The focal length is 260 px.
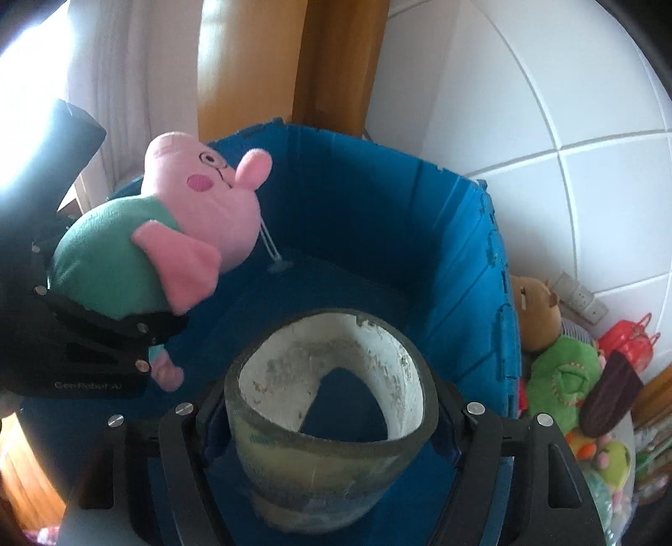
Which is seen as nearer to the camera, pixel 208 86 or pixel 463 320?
pixel 463 320

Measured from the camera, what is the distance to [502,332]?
0.159m

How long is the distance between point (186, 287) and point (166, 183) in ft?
0.258

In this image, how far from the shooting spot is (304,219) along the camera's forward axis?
0.567 meters

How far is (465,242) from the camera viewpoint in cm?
32.2

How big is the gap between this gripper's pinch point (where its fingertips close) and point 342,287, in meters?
0.441

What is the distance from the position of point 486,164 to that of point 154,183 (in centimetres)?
59.8

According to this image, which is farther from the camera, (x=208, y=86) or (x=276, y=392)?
(x=208, y=86)

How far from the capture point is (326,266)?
606 mm

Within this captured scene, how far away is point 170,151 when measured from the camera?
157 millimetres

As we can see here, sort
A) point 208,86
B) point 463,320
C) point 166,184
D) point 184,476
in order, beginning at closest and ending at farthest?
point 184,476 → point 166,184 → point 463,320 → point 208,86

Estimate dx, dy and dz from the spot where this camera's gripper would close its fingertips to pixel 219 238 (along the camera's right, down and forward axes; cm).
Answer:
(-7.7, -6.9, 3.4)

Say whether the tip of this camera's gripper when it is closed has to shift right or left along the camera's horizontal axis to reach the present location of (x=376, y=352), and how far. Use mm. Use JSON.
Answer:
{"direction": "right", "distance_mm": 22}

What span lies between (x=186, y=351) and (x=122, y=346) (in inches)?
13.49

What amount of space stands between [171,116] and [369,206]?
920 millimetres

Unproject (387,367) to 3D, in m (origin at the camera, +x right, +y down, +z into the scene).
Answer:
(0.027, 0.040, 0.121)

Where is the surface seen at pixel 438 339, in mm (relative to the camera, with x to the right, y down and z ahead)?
(126, 63, 284)

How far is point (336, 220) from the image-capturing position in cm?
53.7

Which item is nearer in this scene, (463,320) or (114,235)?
(114,235)

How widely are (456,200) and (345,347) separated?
394 mm

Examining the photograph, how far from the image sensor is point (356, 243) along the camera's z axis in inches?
21.73

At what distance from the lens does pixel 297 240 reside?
0.610 meters

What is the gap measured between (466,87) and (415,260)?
1.328 ft

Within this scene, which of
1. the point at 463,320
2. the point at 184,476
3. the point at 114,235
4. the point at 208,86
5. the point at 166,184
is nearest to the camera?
the point at 184,476

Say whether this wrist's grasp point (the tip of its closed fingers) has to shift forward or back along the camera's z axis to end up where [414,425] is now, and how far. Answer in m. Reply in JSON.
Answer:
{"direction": "back", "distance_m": 0.047}

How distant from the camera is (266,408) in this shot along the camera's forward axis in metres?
0.102

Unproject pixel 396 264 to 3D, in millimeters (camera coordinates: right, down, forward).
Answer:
(140, -46, 545)
